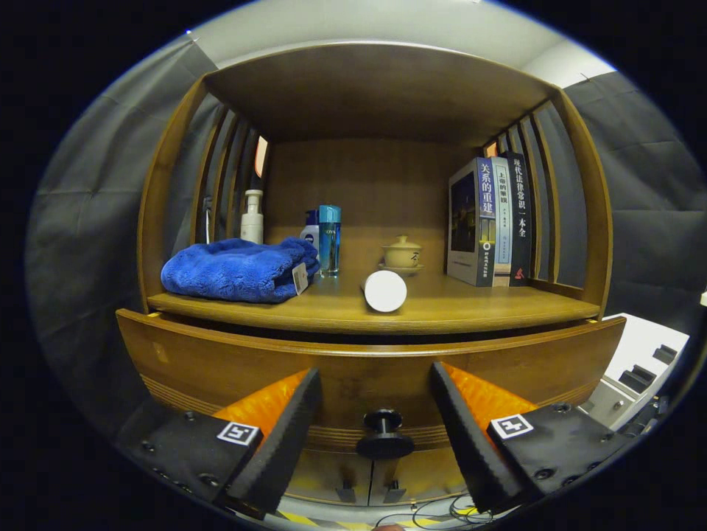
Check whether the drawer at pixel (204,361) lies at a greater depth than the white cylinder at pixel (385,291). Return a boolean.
False

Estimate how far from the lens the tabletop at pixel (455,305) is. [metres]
0.243 metres

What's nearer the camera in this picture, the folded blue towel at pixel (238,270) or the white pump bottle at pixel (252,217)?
The folded blue towel

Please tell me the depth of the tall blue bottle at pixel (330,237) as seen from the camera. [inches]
17.7 inches

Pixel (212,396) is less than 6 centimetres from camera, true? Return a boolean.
False

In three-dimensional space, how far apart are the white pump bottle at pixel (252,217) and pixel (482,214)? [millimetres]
426 millimetres

